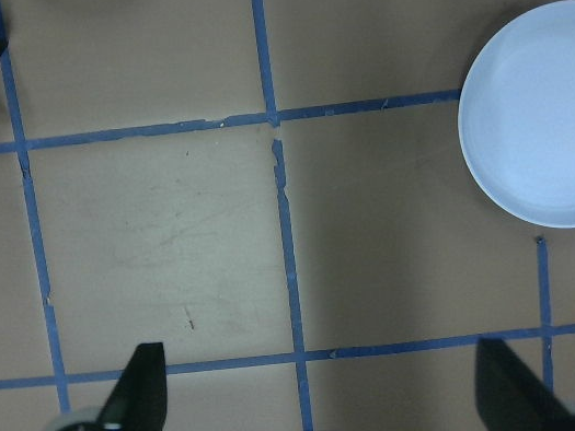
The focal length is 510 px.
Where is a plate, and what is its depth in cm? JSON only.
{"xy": [542, 94], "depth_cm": 46.2}
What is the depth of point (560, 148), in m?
0.47
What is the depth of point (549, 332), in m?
0.49
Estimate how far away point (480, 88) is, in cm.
45.9
